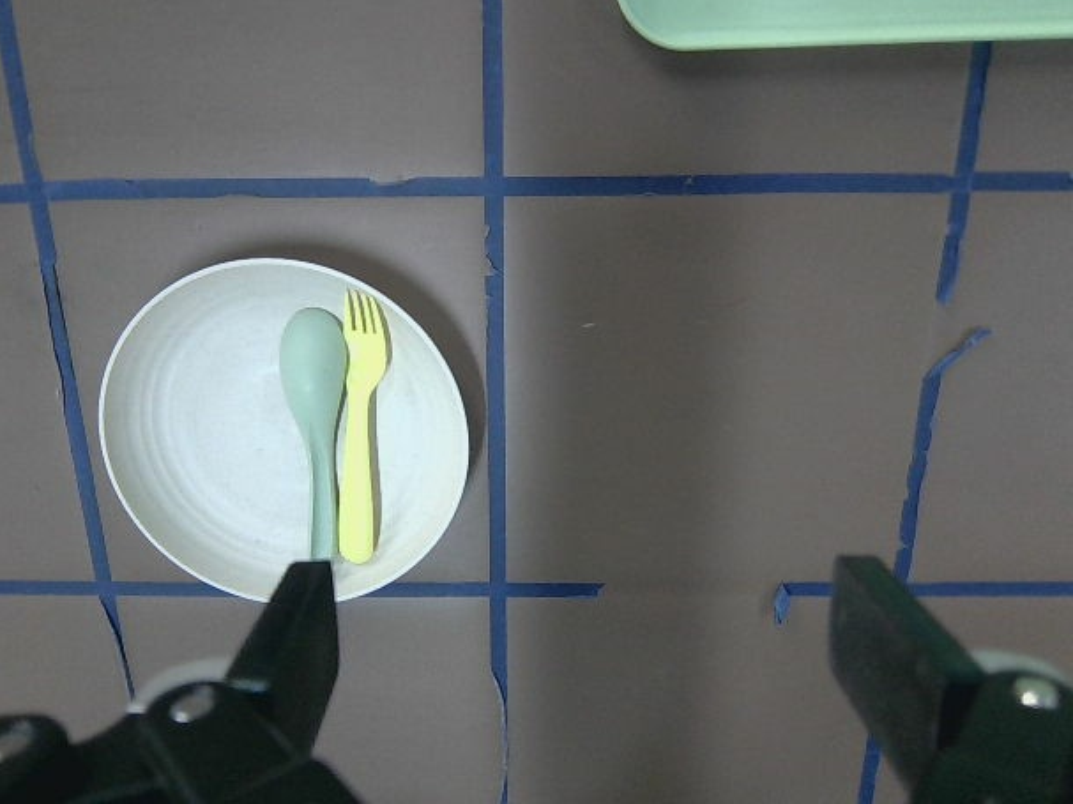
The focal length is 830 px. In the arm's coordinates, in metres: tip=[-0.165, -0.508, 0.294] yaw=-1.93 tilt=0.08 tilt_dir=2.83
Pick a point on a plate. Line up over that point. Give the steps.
Plate: at (188, 453)
Spot straight below the gripper: (552, 294)
Gap right in the image: about -0.207 m
Gap up in the image: about -0.086 m
Image right, in the arm's axes = (cos(yaw), sin(yaw)) = (cos(-1.93), sin(-1.93)) = (-0.352, -0.936)
Image up, in the arm's axes = (-sin(yaw), cos(yaw)) = (0.936, -0.352)
Move = gap right * image right + gap up * image up = -0.207 * (-0.352, -0.936) + (-0.086) * (0.936, -0.352) = (-0.008, 0.224) m
New position = tip + move = (-0.165, -0.508) + (-0.008, 0.224) = (-0.173, -0.284) m
Length of the move = sqrt((-0.008)^2 + 0.224^2) = 0.224 m
Already lined up (within 0.02 m)? 0.224 >= 0.02, so no
